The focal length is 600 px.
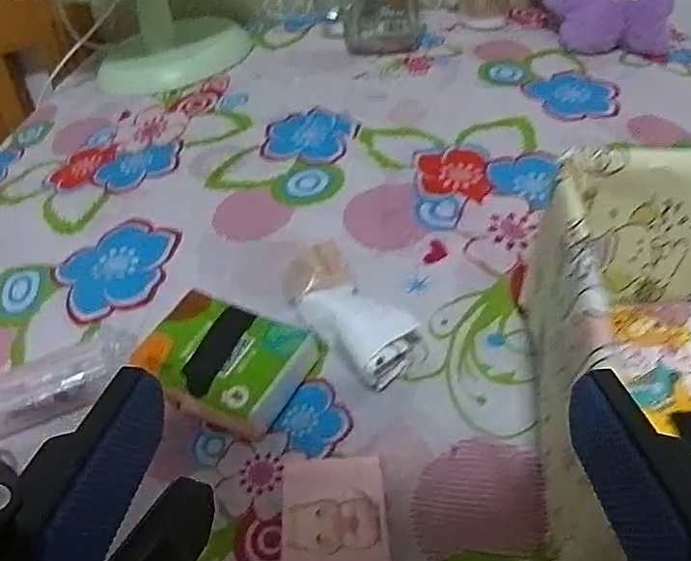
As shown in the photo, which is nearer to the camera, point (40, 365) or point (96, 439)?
point (96, 439)

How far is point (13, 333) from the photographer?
317 millimetres

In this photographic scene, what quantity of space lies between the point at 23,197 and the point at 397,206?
29.8cm

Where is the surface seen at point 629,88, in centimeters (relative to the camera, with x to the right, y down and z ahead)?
(24.6, -16.2, 45.4)

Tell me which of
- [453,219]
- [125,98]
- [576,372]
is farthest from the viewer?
[125,98]

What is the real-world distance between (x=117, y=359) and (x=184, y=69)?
357mm

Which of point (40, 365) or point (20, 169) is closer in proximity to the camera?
point (40, 365)

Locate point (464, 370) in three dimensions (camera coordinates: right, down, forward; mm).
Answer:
(55, 42, 270)

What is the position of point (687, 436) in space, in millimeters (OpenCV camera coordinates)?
(125, 61, 190)

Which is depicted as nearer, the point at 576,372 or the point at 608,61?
the point at 576,372

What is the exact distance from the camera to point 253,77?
1.762 feet

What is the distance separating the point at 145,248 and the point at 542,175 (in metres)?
0.261

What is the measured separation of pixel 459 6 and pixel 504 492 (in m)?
0.520

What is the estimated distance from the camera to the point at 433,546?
21.0 cm

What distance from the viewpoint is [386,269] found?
1.062 ft

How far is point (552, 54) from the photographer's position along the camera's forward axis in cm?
51.2

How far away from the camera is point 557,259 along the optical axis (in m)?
0.196

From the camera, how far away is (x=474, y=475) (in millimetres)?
230

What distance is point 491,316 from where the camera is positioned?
0.956 ft

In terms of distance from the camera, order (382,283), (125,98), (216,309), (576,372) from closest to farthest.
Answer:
(576,372) → (216,309) → (382,283) → (125,98)

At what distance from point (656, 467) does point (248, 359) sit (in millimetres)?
198

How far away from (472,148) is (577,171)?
0.675 feet

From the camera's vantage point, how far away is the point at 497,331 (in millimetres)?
284
